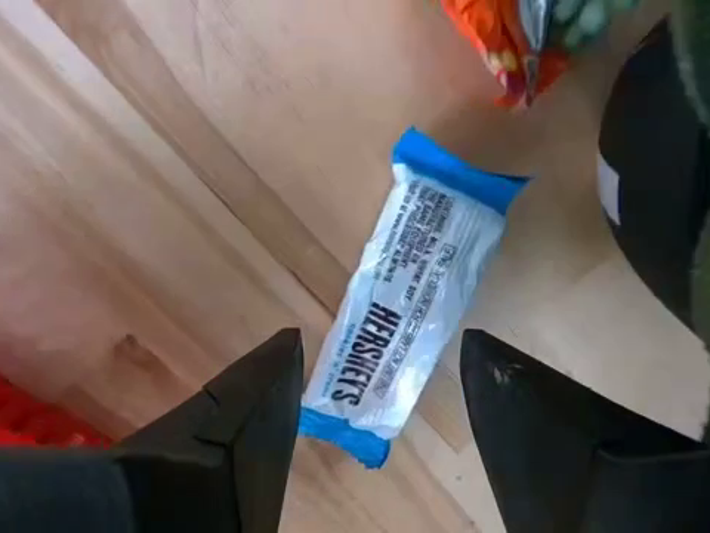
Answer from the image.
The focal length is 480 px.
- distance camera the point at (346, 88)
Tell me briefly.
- Looks like 0.123 meters.
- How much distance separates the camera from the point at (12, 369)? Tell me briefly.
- Around 0.131 meters.
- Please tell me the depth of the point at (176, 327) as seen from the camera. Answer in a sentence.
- Its depth is about 0.134 meters.
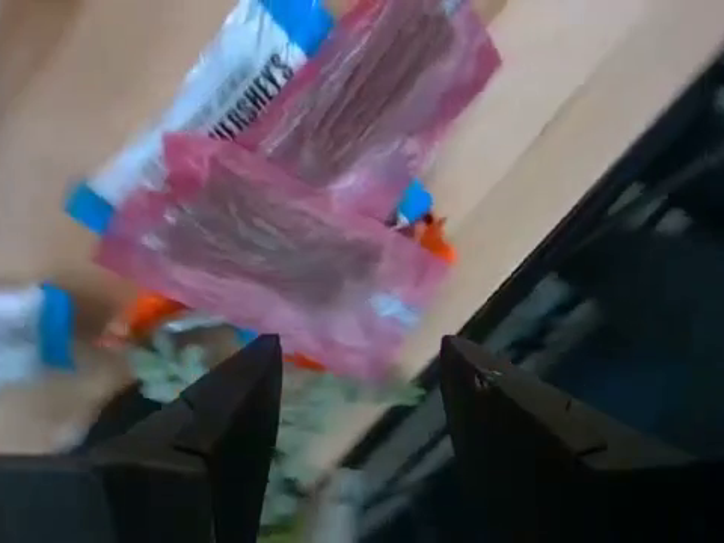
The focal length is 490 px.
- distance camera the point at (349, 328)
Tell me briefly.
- Looks like 0.176 meters.
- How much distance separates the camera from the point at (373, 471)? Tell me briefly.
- Around 0.306 meters.
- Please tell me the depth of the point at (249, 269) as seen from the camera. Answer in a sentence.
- Its depth is about 0.153 meters.
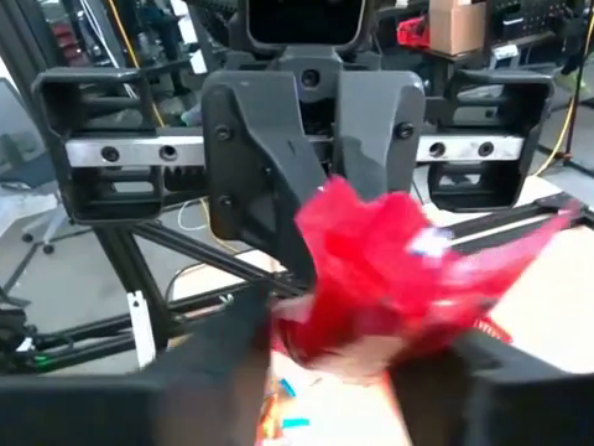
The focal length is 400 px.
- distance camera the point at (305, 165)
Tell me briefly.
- Looks like 0.109 meters.
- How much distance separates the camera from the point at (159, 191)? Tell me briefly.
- Around 0.161 meters.
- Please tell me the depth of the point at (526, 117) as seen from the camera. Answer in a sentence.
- Its depth is about 0.160 meters.
